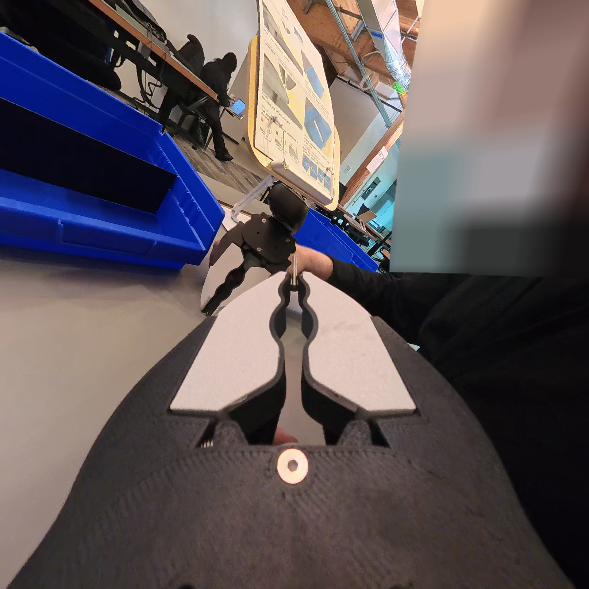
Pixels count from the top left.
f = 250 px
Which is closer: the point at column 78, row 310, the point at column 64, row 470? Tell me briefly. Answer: That's the point at column 64, row 470.
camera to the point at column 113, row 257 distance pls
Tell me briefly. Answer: Around 26.9cm.
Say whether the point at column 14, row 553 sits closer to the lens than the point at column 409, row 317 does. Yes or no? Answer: yes
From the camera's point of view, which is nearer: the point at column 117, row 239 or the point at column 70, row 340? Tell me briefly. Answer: That would be the point at column 70, row 340.
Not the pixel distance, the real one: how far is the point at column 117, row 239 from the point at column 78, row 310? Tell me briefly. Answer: About 7.6cm, straight-line.
